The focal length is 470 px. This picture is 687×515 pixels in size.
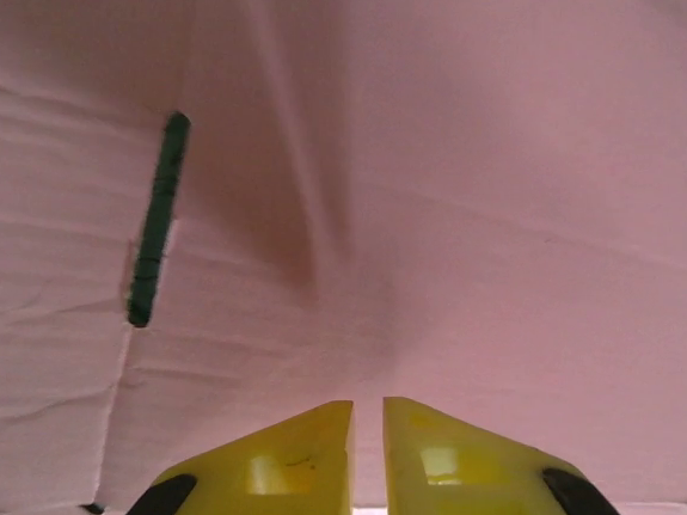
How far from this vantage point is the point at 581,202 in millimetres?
128

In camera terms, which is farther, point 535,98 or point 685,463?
point 685,463

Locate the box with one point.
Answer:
(489, 203)

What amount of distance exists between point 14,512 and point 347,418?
0.085 metres

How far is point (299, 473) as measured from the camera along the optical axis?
0.242ft

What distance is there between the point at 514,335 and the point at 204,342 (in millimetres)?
87

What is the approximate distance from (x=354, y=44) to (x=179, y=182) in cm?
4.7

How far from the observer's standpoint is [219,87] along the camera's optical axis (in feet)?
0.307

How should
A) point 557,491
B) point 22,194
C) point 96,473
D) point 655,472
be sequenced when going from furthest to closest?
point 655,472 → point 96,473 → point 22,194 → point 557,491

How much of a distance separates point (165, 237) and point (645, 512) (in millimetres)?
212

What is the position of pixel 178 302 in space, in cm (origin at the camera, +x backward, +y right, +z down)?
(-10.5, -3.7, 1.0)

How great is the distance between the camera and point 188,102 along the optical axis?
93mm

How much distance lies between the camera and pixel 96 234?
9.6 cm

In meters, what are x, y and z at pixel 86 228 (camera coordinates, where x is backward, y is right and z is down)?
(-0.095, -0.052, -0.006)

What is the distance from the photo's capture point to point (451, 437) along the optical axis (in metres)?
0.073

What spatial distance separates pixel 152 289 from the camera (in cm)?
10.2

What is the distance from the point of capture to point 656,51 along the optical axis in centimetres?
12.0

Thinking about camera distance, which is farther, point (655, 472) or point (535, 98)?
point (655, 472)
